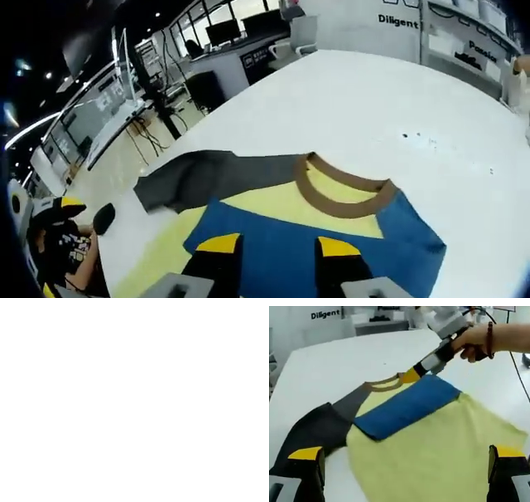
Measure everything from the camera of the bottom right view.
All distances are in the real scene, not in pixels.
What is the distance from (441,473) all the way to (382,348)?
2.272 feet

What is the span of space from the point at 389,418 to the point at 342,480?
6.81 inches

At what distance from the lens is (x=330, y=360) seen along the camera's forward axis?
0.624m

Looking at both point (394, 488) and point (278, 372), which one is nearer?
point (394, 488)

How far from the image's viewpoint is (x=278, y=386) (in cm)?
42.5

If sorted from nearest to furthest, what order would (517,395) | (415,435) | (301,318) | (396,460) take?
(396,460) < (415,435) < (517,395) < (301,318)

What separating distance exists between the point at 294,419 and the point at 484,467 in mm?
450

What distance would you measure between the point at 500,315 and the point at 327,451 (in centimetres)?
541.6

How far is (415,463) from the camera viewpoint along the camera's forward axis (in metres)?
0.247

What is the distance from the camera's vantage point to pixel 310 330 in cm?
85.8

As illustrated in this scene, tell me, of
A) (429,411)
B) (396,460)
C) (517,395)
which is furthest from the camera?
(517,395)

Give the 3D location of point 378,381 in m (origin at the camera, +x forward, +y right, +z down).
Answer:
(0.463, -0.067, -0.071)

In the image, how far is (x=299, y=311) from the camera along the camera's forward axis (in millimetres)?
1650

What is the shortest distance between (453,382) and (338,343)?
78.5cm

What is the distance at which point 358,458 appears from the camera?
251mm

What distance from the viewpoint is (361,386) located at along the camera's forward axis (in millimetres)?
438

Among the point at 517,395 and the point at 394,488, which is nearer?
the point at 394,488

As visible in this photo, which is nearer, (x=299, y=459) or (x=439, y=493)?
(x=299, y=459)

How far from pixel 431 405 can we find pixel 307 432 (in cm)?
30.6

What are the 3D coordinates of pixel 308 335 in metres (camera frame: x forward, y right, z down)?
(0.865, -0.703, -0.494)

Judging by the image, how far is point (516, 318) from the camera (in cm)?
311.5

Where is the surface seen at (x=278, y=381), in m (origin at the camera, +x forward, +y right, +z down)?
(0.457, -0.511, -0.071)

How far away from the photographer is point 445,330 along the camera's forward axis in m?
0.230
